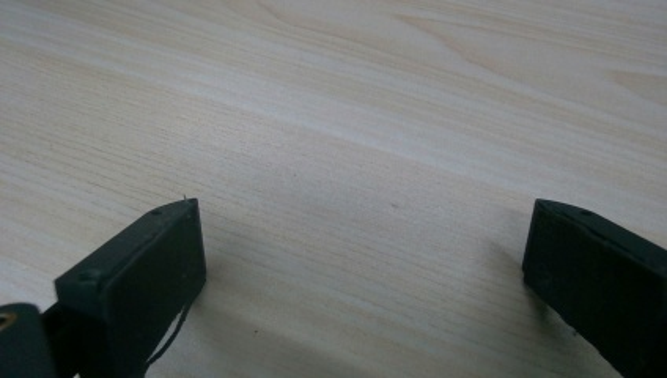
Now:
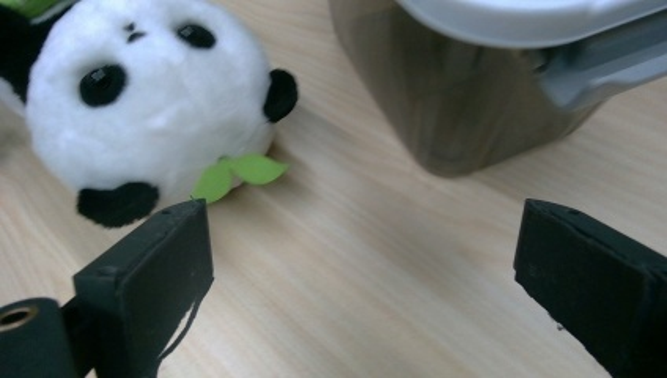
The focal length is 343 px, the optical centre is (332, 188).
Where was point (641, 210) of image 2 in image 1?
out of view
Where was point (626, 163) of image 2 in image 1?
out of view
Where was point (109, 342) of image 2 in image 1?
on the gripper
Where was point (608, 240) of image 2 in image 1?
on the gripper
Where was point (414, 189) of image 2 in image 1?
out of view
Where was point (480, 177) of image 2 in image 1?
out of view
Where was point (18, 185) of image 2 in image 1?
out of view
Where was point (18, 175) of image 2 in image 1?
out of view
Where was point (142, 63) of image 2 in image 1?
out of view
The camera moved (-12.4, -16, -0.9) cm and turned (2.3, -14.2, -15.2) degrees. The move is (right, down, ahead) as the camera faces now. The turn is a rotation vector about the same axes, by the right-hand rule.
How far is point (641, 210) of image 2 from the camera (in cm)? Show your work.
In image 1: out of view, so can't triangulate
Estimated depth ≈ 20.2 cm
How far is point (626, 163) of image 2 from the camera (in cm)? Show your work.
In image 1: out of view, so can't triangulate
Estimated depth ≈ 21.9 cm
